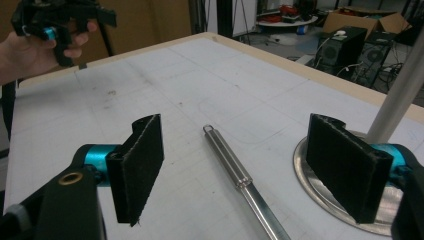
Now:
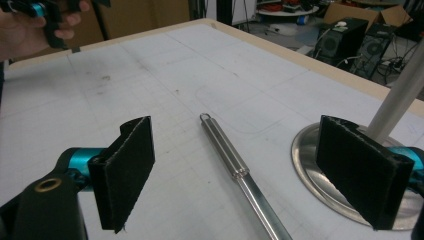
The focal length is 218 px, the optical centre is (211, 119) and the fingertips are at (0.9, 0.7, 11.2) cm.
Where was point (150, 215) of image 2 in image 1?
[157, 225]
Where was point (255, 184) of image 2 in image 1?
[258, 193]
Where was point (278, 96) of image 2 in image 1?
[279, 106]
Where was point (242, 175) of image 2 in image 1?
[245, 184]
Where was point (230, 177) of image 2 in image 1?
[234, 187]
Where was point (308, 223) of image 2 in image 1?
[312, 231]
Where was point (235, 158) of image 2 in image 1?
[238, 168]
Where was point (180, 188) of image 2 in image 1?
[185, 198]
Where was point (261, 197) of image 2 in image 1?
[265, 206]
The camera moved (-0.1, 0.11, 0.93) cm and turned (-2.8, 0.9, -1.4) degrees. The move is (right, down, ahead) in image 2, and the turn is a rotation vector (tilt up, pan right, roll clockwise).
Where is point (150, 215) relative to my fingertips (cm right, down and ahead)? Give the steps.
In image 1: (157, 225)
Lens distortion: small
With the camera's turn undone = (157, 225) rotated by (2.8, -0.9, 1.4) degrees = (152, 211)
Parallax in y = 211 − 215 = -4 px, too small to triangulate
Depth by eye ≈ 21.1 cm
Right of the camera = (x − centre x) × depth / focal length = (150 − 211) × 21.1 / 218 = -5.9 cm
Down from the camera = (y − centre y) × depth / focal length = (215 − 119) × 21.1 / 218 = 9.3 cm
Offset = (right, down, depth) − fingertips = (-5.9, 9.3, 21.1) − (0.9, 0.7, 11.2) = (-6.8, 8.6, 9.9) cm
Would closing now pinch that exact spot? no
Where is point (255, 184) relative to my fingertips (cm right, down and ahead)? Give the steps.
In image 1: (258, 193)
Lens distortion: small
With the camera's turn undone = (258, 193) rotated by (2.8, -0.9, 1.4) degrees = (252, 182)
Parallax in x = 252 − 255 = -3 px, too small to triangulate
Depth by eye ≈ 21.6 cm
Right of the camera = (x − centre x) × depth / focal length = (255 − 211) × 21.6 / 218 = 4.4 cm
Down from the camera = (y − centre y) × depth / focal length = (184 − 119) × 21.6 / 218 = 6.4 cm
Offset = (right, down, depth) − fingertips = (4.4, 6.4, 21.6) − (0.9, 0.7, 11.2) = (3.5, 5.7, 10.4) cm
Would closing now pinch that exact spot? no
